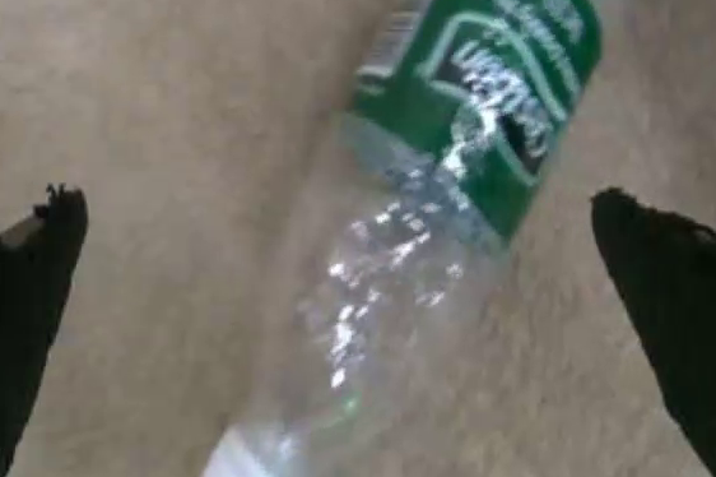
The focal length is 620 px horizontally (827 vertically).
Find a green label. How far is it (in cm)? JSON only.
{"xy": [483, 58], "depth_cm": 16.9}
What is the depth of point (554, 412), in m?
0.23
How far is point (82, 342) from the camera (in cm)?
20.7
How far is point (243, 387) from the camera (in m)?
0.21
